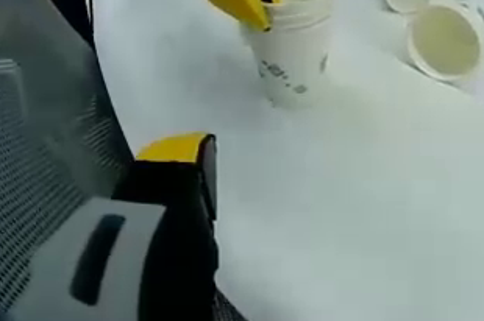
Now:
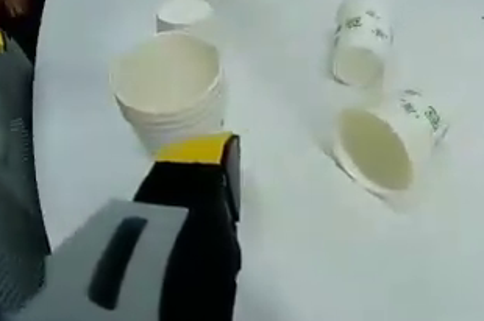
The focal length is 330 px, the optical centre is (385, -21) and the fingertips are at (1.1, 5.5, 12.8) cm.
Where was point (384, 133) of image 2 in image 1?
[457, 22]
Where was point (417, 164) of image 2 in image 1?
[483, 48]
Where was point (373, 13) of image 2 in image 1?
out of view
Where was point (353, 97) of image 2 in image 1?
[407, 21]
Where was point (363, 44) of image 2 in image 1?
out of view
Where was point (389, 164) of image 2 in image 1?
[460, 50]
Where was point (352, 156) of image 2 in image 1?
[422, 54]
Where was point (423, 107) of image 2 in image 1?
[474, 7]
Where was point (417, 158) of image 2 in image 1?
[482, 43]
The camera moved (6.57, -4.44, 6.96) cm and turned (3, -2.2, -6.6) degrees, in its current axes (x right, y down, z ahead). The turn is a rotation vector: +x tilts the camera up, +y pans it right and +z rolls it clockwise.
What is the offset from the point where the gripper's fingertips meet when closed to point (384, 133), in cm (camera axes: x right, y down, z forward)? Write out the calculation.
Same point in image 1: (457, 22)
Lens distortion: too large to triangulate
Depth ~ 20.2 cm
Right of the camera ~ -0.1 cm
Down from the camera ~ 10.2 cm
Offset = (right, down, depth) - fingertips = (-0.1, 10.2, 20.2) - (1.1, 5.5, 12.8) = (-1.2, 4.7, 7.4) cm
Between the fingers? no
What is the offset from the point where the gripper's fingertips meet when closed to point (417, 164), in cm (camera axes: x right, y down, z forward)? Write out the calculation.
Same point in image 1: (483, 48)
Lens distortion: too large to triangulate
Depth ~ 19.2 cm
Right of the camera ~ 2.1 cm
Down from the camera ~ 12.2 cm
Offset = (right, down, depth) - fingertips = (2.1, 12.2, 19.2) - (1.1, 5.5, 12.8) = (1.0, 6.7, 6.4) cm
Between the fingers? no
